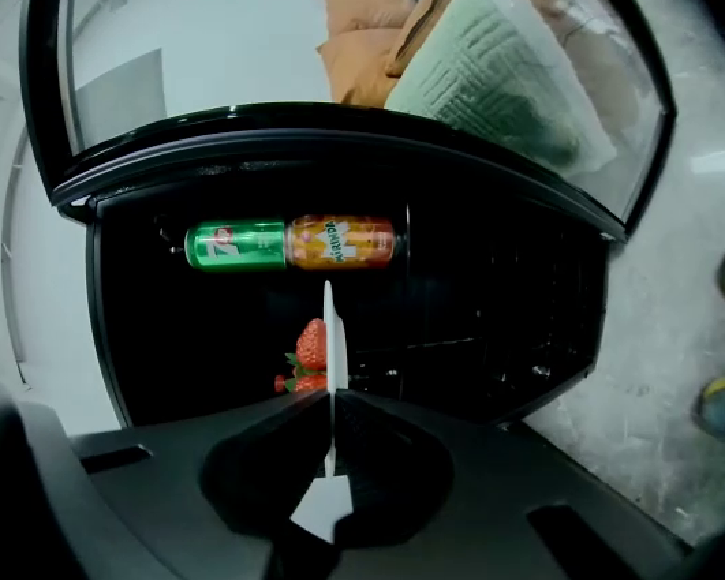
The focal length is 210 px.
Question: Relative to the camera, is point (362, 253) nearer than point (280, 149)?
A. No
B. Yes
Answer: A

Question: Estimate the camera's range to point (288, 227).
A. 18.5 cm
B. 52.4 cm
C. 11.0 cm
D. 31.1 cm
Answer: A

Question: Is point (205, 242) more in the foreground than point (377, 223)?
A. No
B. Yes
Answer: B

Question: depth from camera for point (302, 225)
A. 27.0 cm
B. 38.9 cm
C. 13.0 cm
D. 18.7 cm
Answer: D

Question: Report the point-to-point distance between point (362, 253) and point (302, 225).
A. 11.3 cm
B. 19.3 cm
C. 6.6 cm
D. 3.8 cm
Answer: C

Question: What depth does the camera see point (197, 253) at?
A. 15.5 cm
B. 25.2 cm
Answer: A

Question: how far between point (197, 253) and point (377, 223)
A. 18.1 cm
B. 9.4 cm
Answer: A

